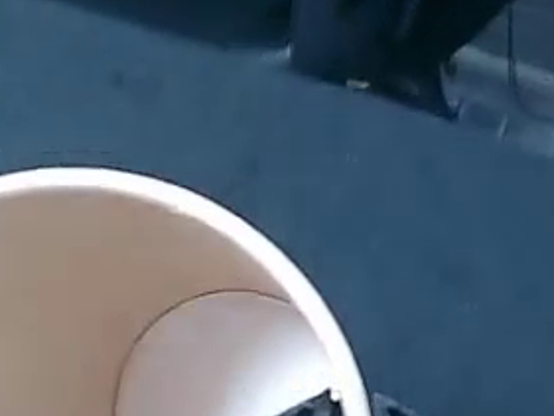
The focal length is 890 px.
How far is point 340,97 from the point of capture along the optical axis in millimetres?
467

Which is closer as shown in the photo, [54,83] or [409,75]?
[54,83]

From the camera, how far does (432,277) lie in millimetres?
410

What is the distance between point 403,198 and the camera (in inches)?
17.07

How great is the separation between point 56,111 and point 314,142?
12.9 cm

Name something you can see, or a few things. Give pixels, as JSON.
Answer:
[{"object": "paper cup", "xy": [42, 399]}]

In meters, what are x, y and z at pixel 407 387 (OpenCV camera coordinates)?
(0.056, 0.078, 0.384)

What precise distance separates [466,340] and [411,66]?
556 millimetres

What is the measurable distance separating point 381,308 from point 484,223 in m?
0.068

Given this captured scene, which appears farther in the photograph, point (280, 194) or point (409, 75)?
point (409, 75)

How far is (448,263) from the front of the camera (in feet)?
1.357

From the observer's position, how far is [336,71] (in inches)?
33.17

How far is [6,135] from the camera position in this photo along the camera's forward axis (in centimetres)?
46.4

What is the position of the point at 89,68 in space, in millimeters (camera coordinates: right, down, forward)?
(-94, -71, 484)

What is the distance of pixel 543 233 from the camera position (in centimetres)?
41.9

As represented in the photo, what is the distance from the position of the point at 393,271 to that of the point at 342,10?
43.1 centimetres

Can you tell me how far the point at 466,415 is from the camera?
376mm
